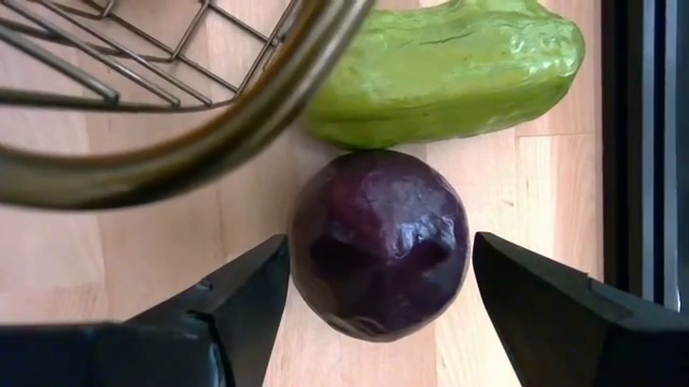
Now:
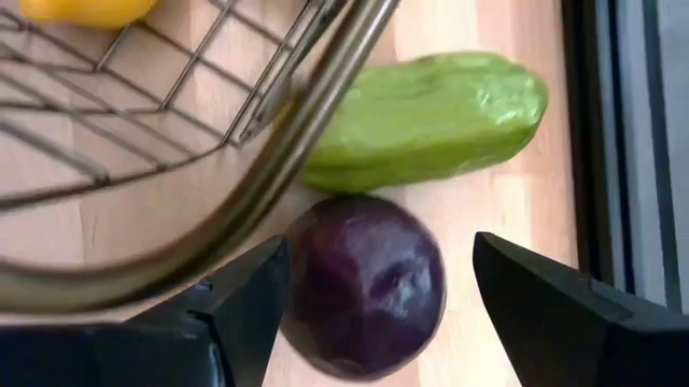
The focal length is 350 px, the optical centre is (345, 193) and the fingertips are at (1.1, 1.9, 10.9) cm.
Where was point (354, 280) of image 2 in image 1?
[375, 236]
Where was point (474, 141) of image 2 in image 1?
[504, 93]
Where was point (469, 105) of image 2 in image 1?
[501, 53]
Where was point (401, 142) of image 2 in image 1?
[425, 92]
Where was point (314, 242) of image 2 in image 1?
[333, 197]
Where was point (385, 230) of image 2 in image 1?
[409, 185]
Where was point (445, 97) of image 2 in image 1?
[475, 43]
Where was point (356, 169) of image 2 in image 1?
[377, 121]
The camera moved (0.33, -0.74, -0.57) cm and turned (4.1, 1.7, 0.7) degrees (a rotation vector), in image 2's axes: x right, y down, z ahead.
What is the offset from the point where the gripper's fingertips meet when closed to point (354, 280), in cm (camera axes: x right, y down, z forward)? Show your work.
Match in image 1: (375, 236)
Lens distortion: small
Corrected for the turn = (375, 236) rotated by (-4.1, -1.7, -0.7) degrees = (366, 261)
Shift in y = 261 − 280 = -19 px
Pixels from centre = 261 − 193 = 68 px
Depth = (focal length × move down − pixels from centre × move ahead) / shift = (350 × (-0.74) − 68 × (-0.57)) / (-19) = (-259 − (-38.76)) / (-19) = -220.24 / (-19) = 11.6 cm
Right of the camera = (x − centre x) × depth / focal length = (354 − 345) × 11.6 / 350 = 0.3 cm
Down from the camera = (y − centre y) × depth / focal length = (280 − 193) × 11.6 / 350 = 2.9 cm
Offset = (right, down, depth) − fingertips = (0.3, 2.9, 11.6) − (1.1, 1.9, 10.9) = (-0.8, 1.0, 0.7) cm
Between the fingers? maybe
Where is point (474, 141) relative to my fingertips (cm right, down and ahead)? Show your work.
Match in image 1: (504, 93)
Lens distortion: small
Corrected for the turn = (504, 93) rotated by (-4.1, -1.7, -0.7) degrees = (488, 119)
Shift in y = 119 − 141 = -22 px
Pixels from centre = 119 − 193 = -74 px
Depth = (focal length × move down − pixels from centre × move ahead) / shift = (350 × (-0.74) − (-74) × (-0.57)) / (-22) = (-259 − 42.18) / (-22) = -301.18 / (-22) = 13.7 cm
Right of the camera = (x − centre x) × depth / focal length = (474 − 345) × 13.7 / 350 = 5.0 cm
Down from the camera = (y − centre y) × depth / focal length = (141 − 193) × 13.7 / 350 = -2.0 cm
Offset = (right, down, depth) − fingertips = (5.0, -2.0, 13.7) − (1.1, 1.9, 10.9) = (3.9, -3.9, 2.8) cm
Between the fingers? no
